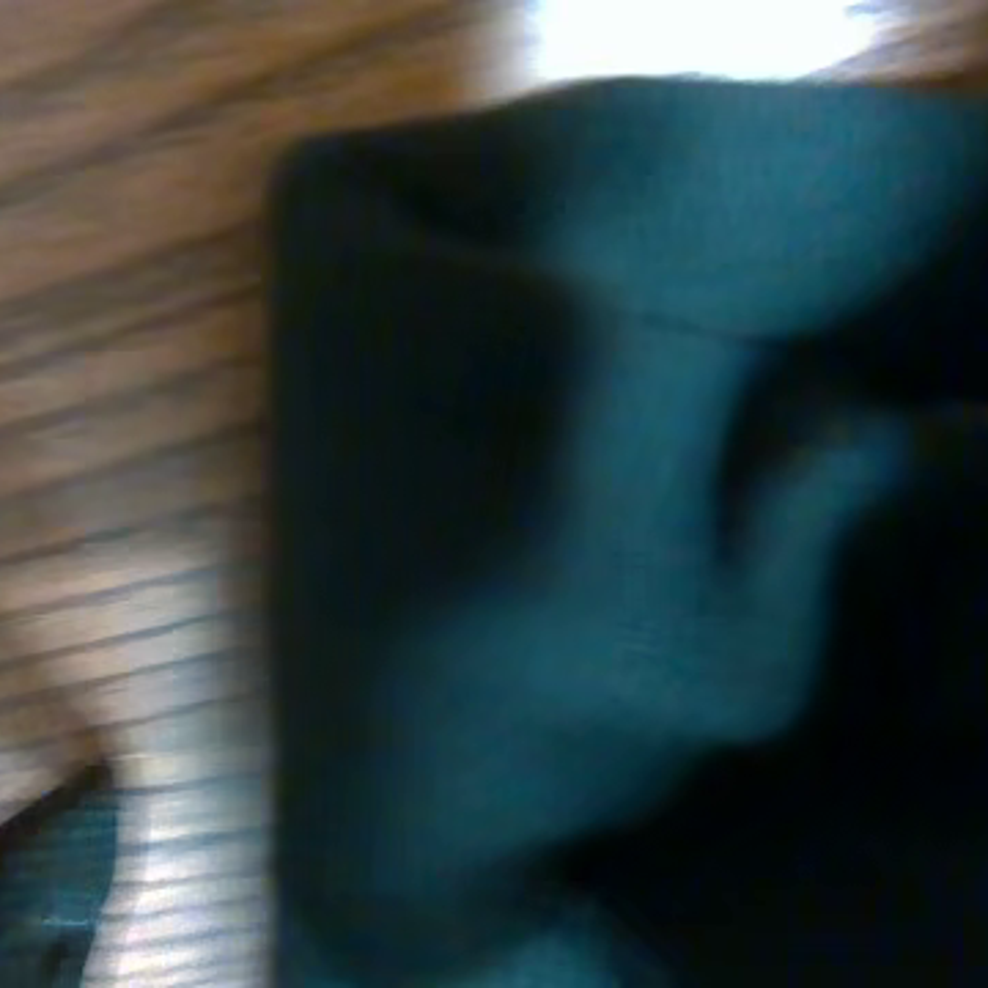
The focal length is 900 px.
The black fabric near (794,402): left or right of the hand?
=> Going by the photo, right.
